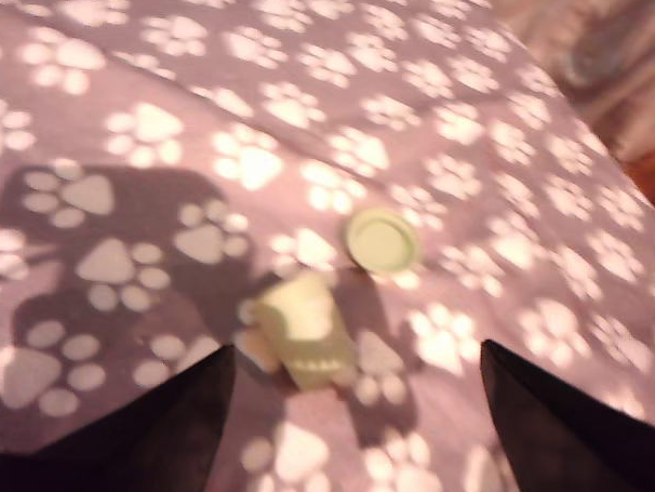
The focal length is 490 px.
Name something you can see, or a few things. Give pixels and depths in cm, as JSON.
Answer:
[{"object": "table", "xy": [473, 116], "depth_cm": 31.2}, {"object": "small tapered coffee capsule", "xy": [303, 330], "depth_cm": 17.4}]

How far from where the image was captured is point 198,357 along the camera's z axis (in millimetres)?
183

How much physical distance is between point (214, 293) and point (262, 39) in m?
0.168

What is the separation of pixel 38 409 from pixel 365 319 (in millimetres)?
124

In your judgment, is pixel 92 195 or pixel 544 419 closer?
pixel 544 419

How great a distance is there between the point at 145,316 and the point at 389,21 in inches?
10.41

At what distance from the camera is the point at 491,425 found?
0.675 ft

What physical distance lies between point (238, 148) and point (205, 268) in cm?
6.2

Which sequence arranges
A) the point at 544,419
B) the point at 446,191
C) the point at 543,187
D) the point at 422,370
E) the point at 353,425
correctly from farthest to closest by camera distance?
the point at 543,187, the point at 446,191, the point at 422,370, the point at 353,425, the point at 544,419

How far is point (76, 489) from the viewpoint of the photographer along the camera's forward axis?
67 mm

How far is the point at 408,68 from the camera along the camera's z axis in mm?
319

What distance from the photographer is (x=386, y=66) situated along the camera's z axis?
0.313 meters

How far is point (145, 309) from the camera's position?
18.6cm

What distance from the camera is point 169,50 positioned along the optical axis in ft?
0.855

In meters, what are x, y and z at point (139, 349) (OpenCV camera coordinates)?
(-0.068, 0.038, 0.178)

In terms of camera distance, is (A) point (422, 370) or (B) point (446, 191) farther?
(B) point (446, 191)

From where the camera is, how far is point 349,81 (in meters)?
0.294

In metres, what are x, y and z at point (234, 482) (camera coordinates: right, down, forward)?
(-0.031, 0.080, 0.165)
